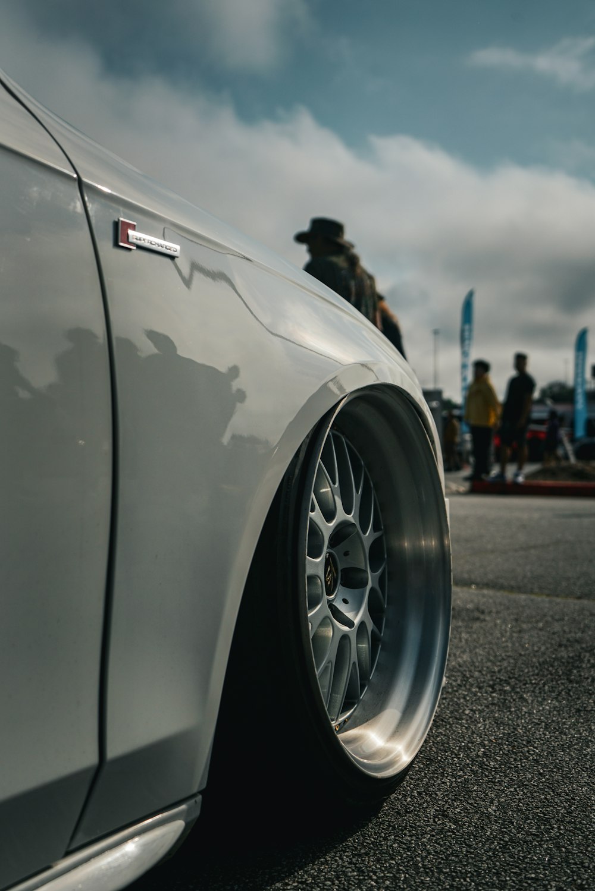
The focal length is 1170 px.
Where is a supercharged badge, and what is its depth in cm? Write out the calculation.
Pixel: (143, 239)
Opposite edges: (118, 230), (179, 254)
Size in pixels = sqrt((179 - 118)**2 + (254 - 230)**2) = 66 px
Physical size ~ 8.0 cm
Distance = focal length * physical size / size in pixels = 1170 * 8.0 / 66 = 141.8 cm
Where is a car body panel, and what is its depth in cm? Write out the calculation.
Pixel: (197, 477)
Opposite edges: (144, 814), (235, 252)
Size in pixels = sqrt((235 - 144)**2 + (814 - 252)**2) = 569 px
Physical size ~ 69.5 cm
Distance = focal length * physical size / size in pixels = 1170 * 69.5 / 569 = 142.9 cm
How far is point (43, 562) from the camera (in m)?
1.30
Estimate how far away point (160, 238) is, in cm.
145.6
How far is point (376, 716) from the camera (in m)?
1.84
